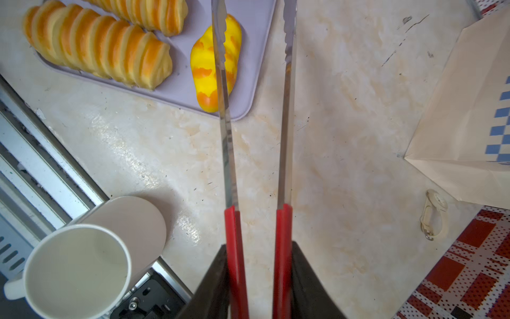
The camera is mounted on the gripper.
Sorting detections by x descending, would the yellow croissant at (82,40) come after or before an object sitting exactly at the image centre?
after
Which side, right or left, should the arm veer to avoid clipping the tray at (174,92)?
right
